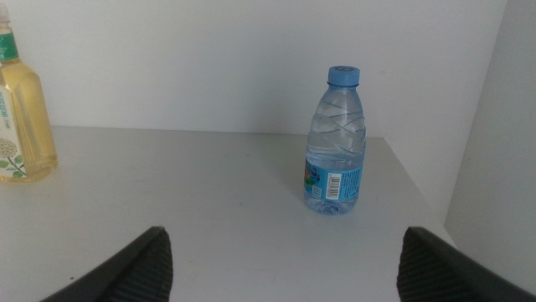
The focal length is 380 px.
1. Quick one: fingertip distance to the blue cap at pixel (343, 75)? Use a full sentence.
From the end effector fingertips to the blue cap at pixel (343, 75) it is 29.2 cm.
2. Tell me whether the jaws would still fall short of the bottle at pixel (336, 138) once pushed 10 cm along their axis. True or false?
true
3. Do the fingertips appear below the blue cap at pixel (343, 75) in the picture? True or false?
True.
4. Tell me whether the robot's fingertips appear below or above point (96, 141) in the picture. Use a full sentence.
The robot's fingertips appear below point (96, 141) in the picture.
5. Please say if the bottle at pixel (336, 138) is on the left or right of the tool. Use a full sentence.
From the hand's current position, the bottle at pixel (336, 138) is to the right.
